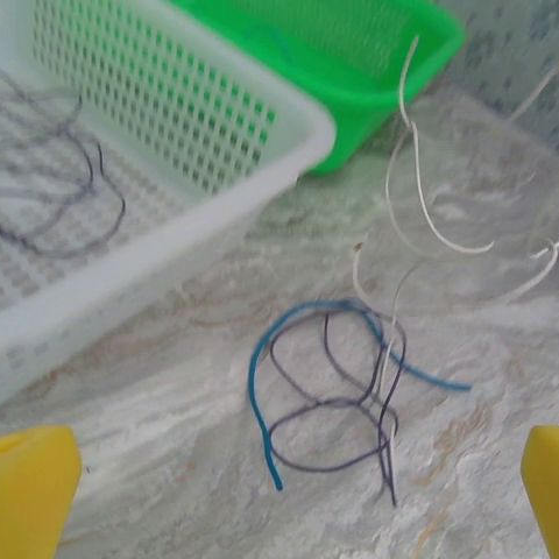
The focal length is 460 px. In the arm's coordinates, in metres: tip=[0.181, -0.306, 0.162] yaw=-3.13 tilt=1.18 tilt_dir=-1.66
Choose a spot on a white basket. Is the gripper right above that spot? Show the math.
White basket: at (183, 250)
Spot straight below the gripper: below the picture
Offset right in the picture ≈ -0.036 m
Offset up in the picture ≈ 0.093 m
Picture right, in the arm's axes = (cos(yaw), sin(yaw)) = (cos(-3.13), sin(-3.13)) = (-1.000, -0.012)
Picture up, in the arm's axes = (-sin(yaw), cos(yaw)) = (0.012, -1.000)
Move = offset right * picture right + offset up * picture up = -0.036 * (-1.000, -0.012) + 0.093 * (0.012, -1.000) = (0.037, -0.093) m
Goal = tip + move = (0.181, -0.306) + (0.037, -0.093) = (0.218, -0.399) m
Length of the move = sqrt(0.037^2 + (-0.093)^2) = 0.100 m
Lined up (within 0.02 m)? 0.100 >= 0.02, so no
